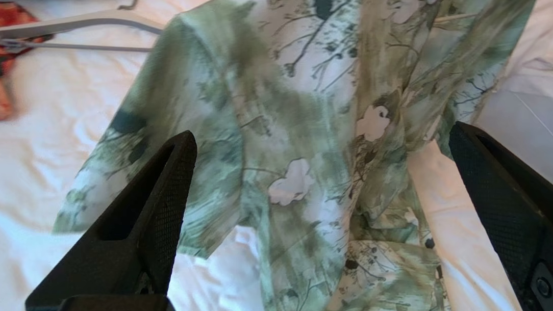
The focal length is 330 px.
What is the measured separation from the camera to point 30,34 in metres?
0.656

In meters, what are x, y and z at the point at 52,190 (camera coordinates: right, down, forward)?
(-0.325, 0.051, 0.494)

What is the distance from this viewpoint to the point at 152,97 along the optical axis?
176mm

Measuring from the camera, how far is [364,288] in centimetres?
43.3

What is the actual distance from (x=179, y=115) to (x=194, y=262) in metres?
0.321

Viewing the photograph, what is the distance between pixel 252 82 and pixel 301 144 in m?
0.068

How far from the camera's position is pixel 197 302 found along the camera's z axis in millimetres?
435

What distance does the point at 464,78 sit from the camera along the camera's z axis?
1.284 ft

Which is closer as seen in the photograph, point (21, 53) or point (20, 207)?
point (20, 207)

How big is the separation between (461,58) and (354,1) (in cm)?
20.4

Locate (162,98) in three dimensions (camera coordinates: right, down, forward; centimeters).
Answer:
(-6.1, -3.1, 18.1)

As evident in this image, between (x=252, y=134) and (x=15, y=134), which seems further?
(x=15, y=134)

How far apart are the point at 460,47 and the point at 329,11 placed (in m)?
0.185

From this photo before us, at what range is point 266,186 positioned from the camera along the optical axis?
26.6 cm

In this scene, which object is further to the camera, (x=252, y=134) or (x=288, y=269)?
(x=288, y=269)

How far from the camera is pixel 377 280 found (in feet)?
1.434

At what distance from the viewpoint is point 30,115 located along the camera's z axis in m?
0.562
